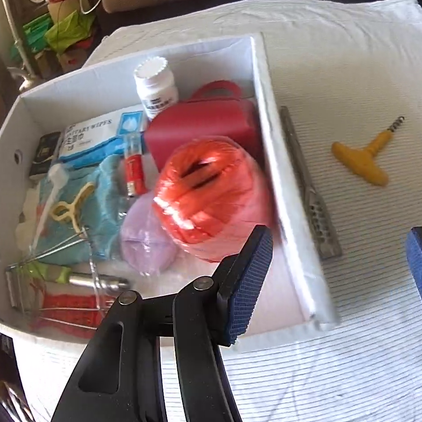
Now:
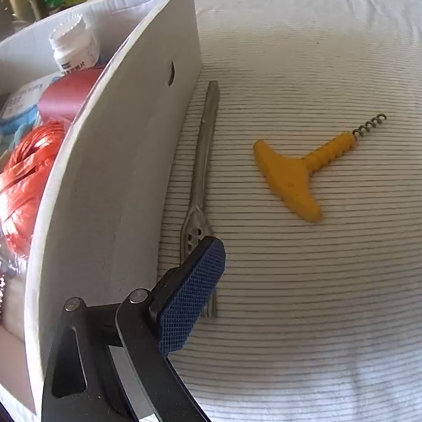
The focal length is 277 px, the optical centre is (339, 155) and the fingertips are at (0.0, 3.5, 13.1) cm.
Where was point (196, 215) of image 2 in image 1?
[311, 194]
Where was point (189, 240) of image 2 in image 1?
[312, 209]
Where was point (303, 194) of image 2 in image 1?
[373, 169]
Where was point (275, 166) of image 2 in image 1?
[352, 155]
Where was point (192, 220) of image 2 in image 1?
[309, 197]
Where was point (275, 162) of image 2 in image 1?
[351, 153]
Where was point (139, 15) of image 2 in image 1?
[217, 58]
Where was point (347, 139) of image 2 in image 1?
[386, 134]
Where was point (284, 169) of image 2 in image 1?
[358, 156]
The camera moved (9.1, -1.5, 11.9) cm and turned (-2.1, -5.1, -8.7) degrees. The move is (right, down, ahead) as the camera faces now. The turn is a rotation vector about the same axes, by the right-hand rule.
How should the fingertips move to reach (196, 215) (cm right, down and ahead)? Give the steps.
Same point in image 1: (311, 194)
Lens distortion: too large to triangulate
Estimated depth ~ 16.9 cm
Right of the camera ~ -9.8 cm
Down from the camera ~ 4.1 cm
From the fingertips = (right, down, depth) - fingertips = (-9.8, 4.1, 16.9) - (0.0, 3.5, 13.1) = (-9.8, 0.6, 3.8) cm
Would closing now pinch that exact spot? no
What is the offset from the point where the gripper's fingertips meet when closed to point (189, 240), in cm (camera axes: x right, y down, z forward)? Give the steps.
Same point in image 1: (312, 209)
Lens distortion: too large to triangulate
Estimated depth ~ 15.8 cm
Right of the camera ~ -10.0 cm
Down from the camera ~ 5.6 cm
From the fingertips = (right, down, depth) - fingertips = (-10.0, 5.6, 15.8) - (0.0, 3.5, 13.1) = (-10.0, 2.1, 2.7) cm
Would closing now pinch that exact spot? no
